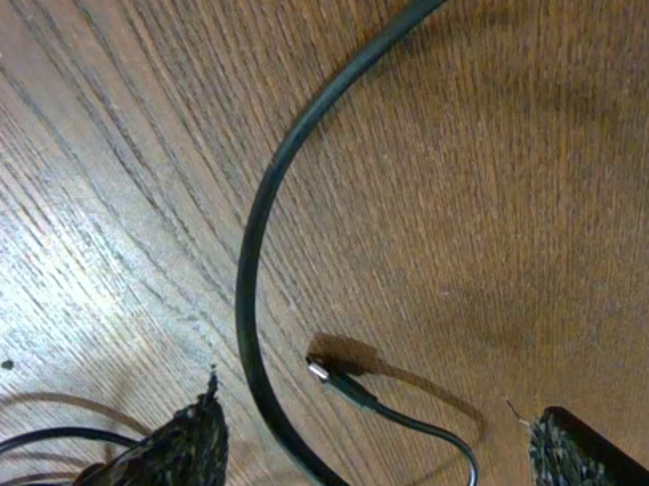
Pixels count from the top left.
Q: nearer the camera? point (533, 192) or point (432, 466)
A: Point (533, 192)
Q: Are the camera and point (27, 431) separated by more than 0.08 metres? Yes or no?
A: Yes
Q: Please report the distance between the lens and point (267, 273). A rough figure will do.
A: Approximately 0.15 metres
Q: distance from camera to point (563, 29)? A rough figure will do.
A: Approximately 0.11 metres
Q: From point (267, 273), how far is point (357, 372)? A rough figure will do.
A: Approximately 0.05 metres
